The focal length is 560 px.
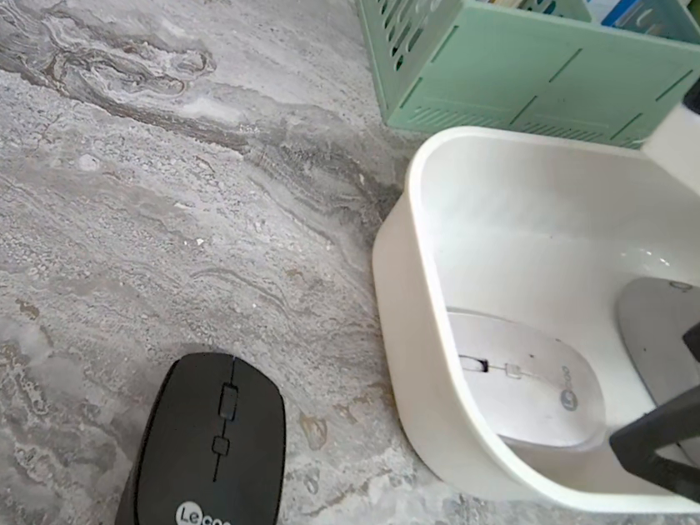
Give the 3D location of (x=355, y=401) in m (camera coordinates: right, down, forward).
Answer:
(0.000, 0.061, 0.271)

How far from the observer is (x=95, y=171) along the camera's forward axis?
0.27m

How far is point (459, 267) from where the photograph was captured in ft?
1.09

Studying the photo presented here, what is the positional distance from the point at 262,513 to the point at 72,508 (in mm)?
73

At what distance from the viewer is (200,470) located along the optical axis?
19.9 cm

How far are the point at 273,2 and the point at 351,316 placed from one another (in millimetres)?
216

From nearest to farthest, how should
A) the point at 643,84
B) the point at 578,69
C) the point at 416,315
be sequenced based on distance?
the point at 416,315
the point at 578,69
the point at 643,84

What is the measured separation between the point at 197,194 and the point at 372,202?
10.2 cm

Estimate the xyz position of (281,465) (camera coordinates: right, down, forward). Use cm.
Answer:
(-2.8, 7.4, 21.9)

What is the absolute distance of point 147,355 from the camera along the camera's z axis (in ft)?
0.78

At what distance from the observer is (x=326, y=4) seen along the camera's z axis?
1.300ft

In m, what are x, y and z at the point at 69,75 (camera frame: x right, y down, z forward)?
(-0.155, -0.097, 0.282)

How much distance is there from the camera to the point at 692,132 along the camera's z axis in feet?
0.65

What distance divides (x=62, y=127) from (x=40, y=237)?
63 millimetres

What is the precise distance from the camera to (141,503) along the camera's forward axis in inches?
7.36

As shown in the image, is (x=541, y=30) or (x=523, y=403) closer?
(x=523, y=403)

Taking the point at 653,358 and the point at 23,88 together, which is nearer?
the point at 23,88

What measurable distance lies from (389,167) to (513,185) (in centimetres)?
6.8

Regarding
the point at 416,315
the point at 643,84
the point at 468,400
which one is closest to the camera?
the point at 468,400

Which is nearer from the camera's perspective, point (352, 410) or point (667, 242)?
point (352, 410)

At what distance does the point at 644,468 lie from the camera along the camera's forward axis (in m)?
0.23

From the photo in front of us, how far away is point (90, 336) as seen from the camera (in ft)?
0.75

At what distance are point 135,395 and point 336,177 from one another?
163 mm
